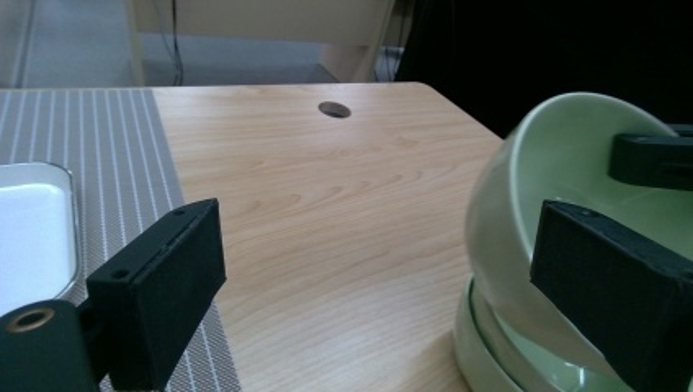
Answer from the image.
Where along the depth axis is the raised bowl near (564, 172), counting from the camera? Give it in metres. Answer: Maybe 0.181 metres.
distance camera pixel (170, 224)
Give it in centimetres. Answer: Estimated at 8.0 centimetres.
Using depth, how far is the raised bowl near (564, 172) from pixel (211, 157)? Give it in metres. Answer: Roughly 0.323 metres.
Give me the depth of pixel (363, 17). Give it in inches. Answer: The camera is 70.6 inches from pixel (363, 17).
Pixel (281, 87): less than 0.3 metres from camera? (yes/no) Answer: no
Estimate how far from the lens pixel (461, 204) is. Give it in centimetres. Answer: Depth: 41.4 centimetres.
